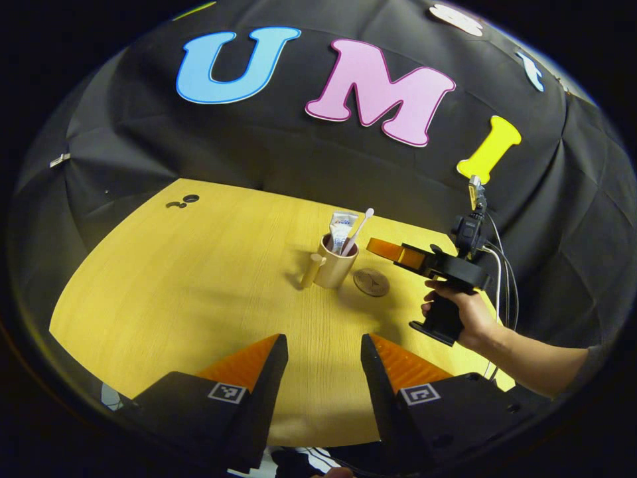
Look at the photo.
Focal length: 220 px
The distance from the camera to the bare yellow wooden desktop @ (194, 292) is 13 inches.
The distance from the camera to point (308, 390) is 9 inches.
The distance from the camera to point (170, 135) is 19 inches.
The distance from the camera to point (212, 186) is 26 inches.
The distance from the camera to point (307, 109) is 18 inches.
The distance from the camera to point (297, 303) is 15 inches.
